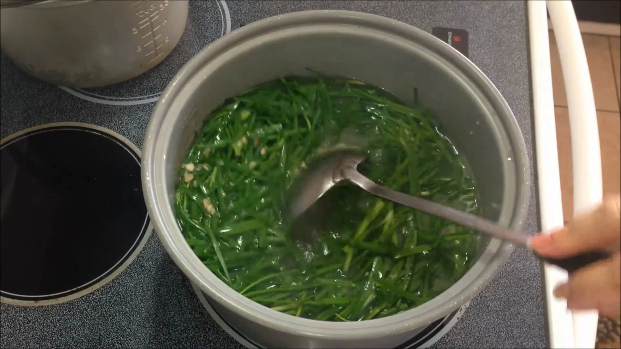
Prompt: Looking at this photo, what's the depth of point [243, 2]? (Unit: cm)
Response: Approximately 64.7 centimeters

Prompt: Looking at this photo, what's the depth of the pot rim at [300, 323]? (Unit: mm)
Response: Approximately 407 millimeters

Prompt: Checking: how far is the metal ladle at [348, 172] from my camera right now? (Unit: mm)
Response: Approximately 531 millimeters

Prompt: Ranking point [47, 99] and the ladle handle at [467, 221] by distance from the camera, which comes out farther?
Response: Point [47, 99]

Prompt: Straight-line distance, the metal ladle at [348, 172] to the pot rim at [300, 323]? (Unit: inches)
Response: Approximately 6.3 inches

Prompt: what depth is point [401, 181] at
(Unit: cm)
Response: Approximately 54.3 centimeters

